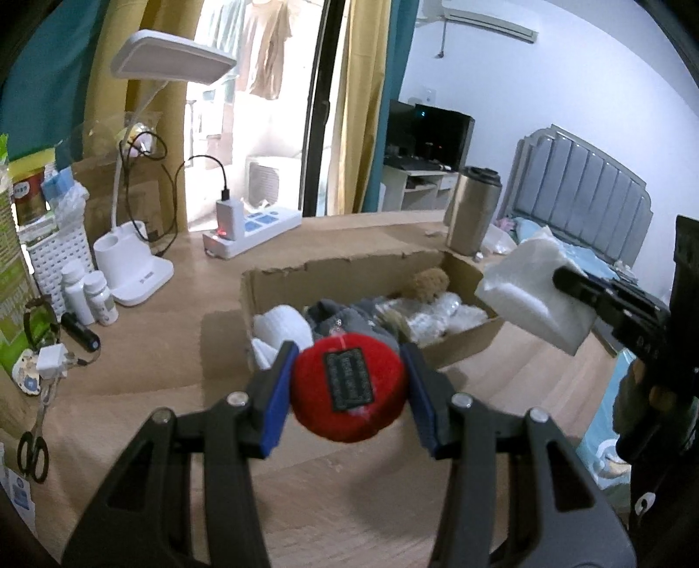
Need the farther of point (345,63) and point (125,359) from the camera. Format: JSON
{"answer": "point (345,63)"}
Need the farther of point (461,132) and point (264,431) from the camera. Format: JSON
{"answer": "point (461,132)"}
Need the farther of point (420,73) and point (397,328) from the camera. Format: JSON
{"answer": "point (420,73)"}
